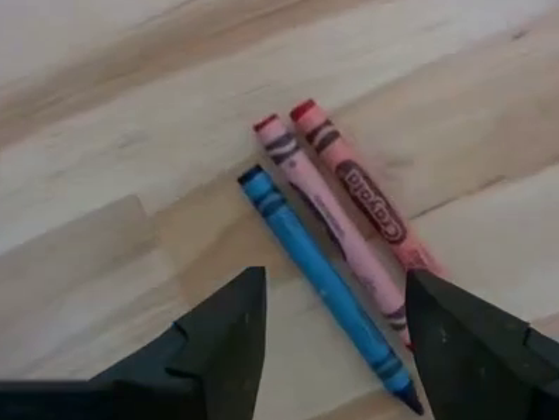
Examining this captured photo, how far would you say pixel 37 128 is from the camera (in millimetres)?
134

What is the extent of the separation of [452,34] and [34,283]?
145 millimetres

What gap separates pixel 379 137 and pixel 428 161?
0.02 meters

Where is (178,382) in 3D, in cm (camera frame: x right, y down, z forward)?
(-1.2, 2.1, 5.6)

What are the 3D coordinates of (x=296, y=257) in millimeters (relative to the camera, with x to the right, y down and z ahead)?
(5, 14, 134)

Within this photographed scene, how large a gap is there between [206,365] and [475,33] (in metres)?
0.12

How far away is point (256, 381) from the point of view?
90mm

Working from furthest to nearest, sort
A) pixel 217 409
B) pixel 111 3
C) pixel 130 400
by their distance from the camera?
pixel 111 3 → pixel 217 409 → pixel 130 400

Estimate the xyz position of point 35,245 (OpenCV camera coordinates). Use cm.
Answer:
(-7.3, 1.1, 13.8)

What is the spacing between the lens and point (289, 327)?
141 millimetres

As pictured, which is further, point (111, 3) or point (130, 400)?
point (111, 3)

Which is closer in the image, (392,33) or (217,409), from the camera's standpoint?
(217,409)

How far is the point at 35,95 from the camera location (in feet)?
0.44

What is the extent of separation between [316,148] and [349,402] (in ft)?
0.26

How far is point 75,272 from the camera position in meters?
0.14

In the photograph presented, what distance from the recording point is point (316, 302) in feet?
0.46

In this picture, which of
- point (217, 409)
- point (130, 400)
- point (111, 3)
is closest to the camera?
point (130, 400)

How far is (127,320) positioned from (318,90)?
0.09m

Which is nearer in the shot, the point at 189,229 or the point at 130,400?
the point at 130,400

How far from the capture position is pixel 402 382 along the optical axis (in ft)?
0.45

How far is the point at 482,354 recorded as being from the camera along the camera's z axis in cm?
7.0

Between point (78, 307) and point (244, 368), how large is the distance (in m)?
0.09

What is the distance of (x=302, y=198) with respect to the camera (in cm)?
13.4
